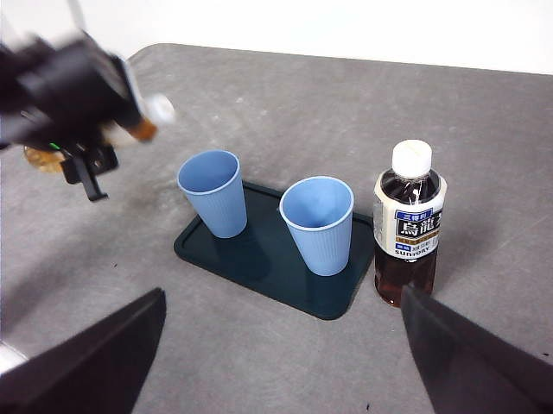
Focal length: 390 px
If every pixel's y is replaced by the image height minus y, which side of the cup does the bottle located at (409, 190) land on, right or left? Format: JSON -> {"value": "right"}
After the wrist spins the camera half a turn around its viewing axis, where would the bottle located at (409, 190) be relative to the cup: left or right? Format: JSON -> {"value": "left"}
If the cup were put where the bottle located at (409, 190) is and the bottle located at (409, 190) where the cup is, would the bottle located at (409, 190) be moving toward the camera? Format: JSON -> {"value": "no"}
